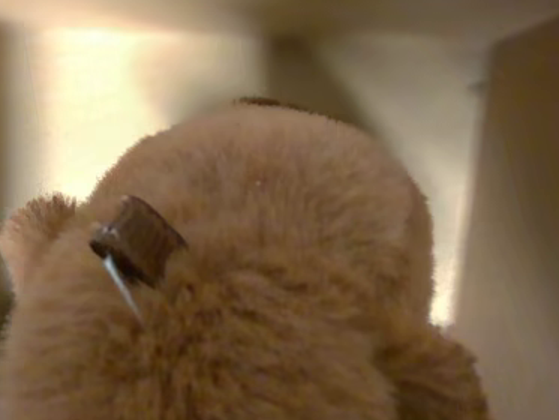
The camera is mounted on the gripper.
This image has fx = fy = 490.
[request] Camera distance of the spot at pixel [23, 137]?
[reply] 18.8 centimetres.
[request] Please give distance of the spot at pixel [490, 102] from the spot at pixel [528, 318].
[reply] 7.4 centimetres.
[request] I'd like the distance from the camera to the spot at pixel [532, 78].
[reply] 14.6 centimetres.
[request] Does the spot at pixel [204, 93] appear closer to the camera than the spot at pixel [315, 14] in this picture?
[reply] No.
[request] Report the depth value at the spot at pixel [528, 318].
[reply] 14.2 centimetres.
